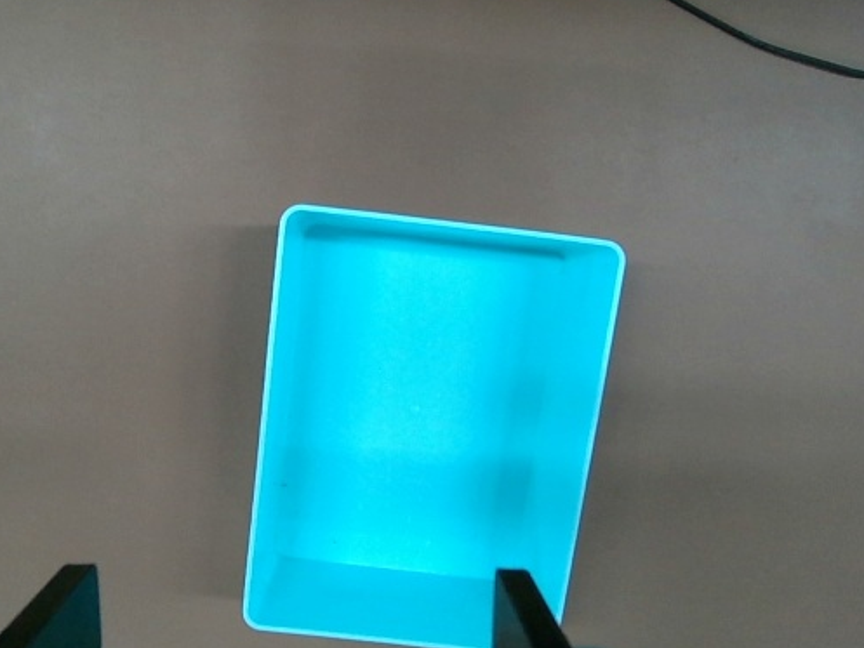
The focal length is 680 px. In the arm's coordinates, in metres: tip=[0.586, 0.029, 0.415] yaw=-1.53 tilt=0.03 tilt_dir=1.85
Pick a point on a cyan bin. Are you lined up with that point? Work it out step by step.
Cyan bin: at (430, 440)
Going straight down, the gripper lands at: (342, 347)
Offset right in the picture ≈ 0.076 m
Offset up in the picture ≈ -0.082 m
Picture right, in the arm's axes = (cos(yaw), sin(yaw)) = (cos(-1.53), sin(-1.53)) = (0.041, -0.999)
Picture up, in the arm's axes = (-sin(yaw), cos(yaw)) = (0.999, 0.041)
Move = offset right × picture right + offset up × picture up = 0.076 × (0.041, -0.999) + (-0.082) × (0.999, 0.041) = (-0.079, -0.079) m
Goal = tip + move = (0.586, 0.029) + (-0.079, -0.079) = (0.507, -0.050) m
Length of the move = √((-0.079)² + (-0.079)²) = 0.112 m
Lined up (within 0.02 m)? 0.112 ≥ 0.02, so no
